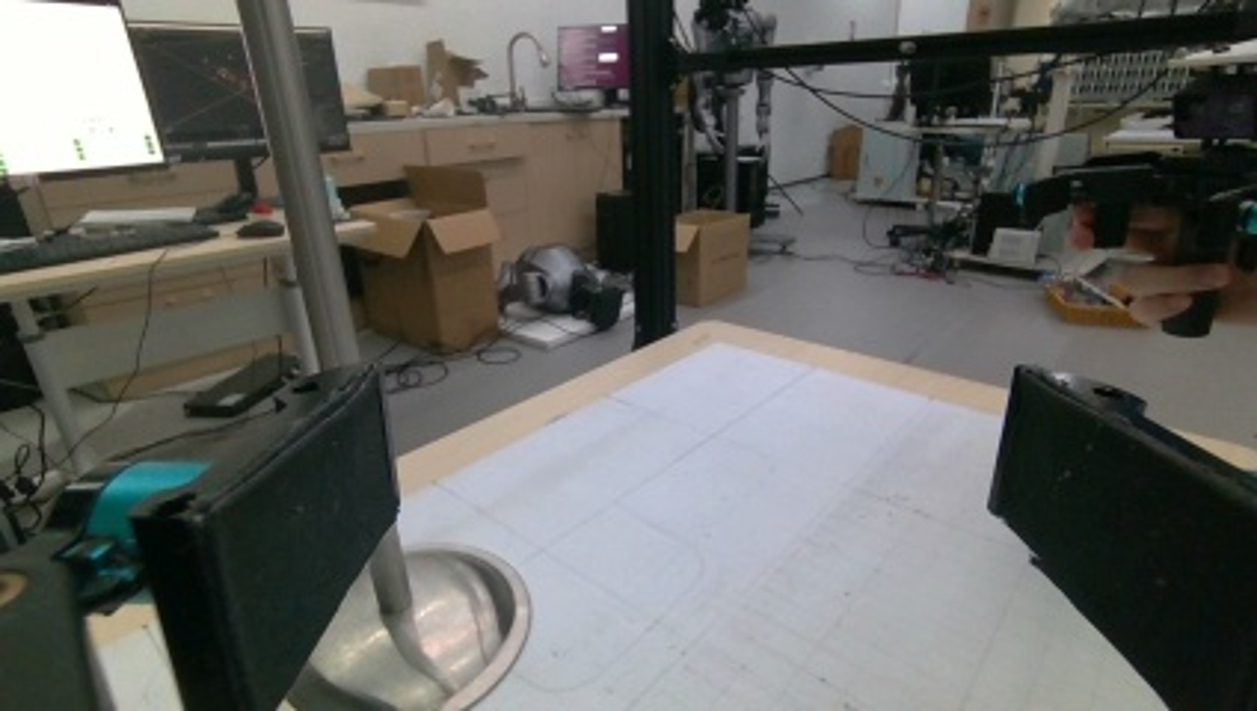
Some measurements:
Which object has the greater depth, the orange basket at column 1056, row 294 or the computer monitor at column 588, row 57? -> the computer monitor
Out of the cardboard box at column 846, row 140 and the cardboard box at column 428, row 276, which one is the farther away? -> the cardboard box at column 846, row 140
